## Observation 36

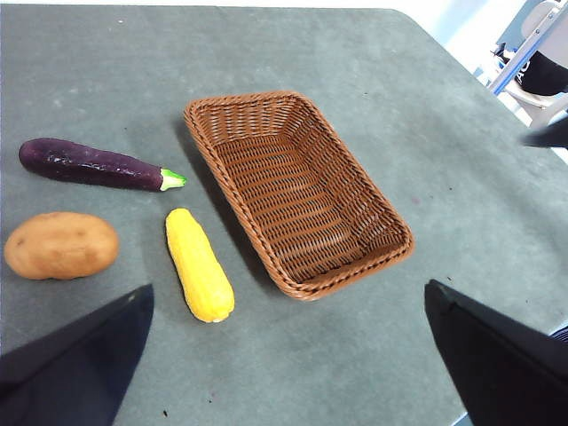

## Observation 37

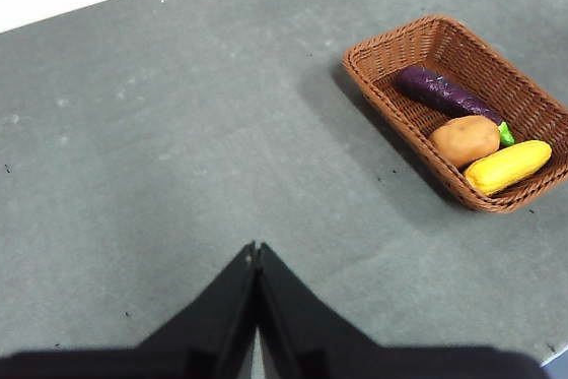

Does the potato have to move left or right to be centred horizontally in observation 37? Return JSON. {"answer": "left"}
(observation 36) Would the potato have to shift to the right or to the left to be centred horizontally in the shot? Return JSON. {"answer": "right"}
